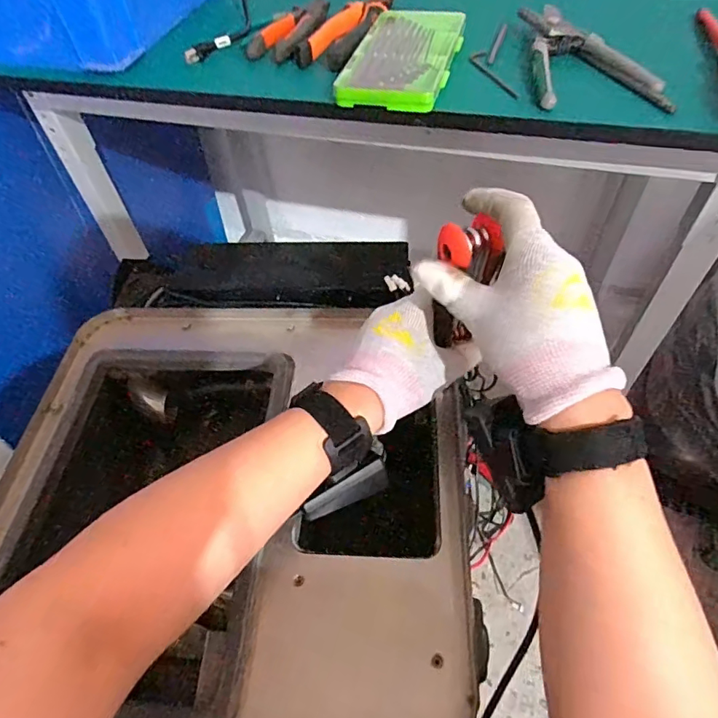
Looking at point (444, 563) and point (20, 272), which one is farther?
point (20, 272)

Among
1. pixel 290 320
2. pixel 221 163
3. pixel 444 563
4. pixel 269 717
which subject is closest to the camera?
pixel 269 717

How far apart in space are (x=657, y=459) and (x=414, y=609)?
782 millimetres

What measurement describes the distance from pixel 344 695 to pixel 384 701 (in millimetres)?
26

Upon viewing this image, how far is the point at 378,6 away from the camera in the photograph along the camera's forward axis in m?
0.589

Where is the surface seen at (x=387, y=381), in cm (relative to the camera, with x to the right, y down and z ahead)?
(1.9, 1.6, 35.3)

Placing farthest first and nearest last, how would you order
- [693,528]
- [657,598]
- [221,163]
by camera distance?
[221,163], [693,528], [657,598]

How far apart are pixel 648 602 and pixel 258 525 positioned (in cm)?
21.9

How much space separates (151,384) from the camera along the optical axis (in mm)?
491

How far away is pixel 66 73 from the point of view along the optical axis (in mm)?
577

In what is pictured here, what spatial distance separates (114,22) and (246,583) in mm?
598

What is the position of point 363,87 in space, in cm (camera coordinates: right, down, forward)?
(0.3, -25.9, 48.3)

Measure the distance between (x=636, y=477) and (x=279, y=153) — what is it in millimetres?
1252

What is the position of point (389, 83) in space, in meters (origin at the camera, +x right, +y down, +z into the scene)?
(0.029, -0.262, 0.483)

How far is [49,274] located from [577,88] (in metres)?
0.828

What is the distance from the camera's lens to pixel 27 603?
236 mm

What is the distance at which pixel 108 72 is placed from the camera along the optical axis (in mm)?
582

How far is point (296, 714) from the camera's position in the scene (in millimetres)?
320

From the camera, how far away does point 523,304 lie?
28.3cm

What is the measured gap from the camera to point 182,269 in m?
0.604

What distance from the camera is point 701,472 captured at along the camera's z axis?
0.883m

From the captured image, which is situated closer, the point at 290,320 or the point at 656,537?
the point at 656,537

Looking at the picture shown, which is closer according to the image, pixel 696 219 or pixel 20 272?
pixel 696 219
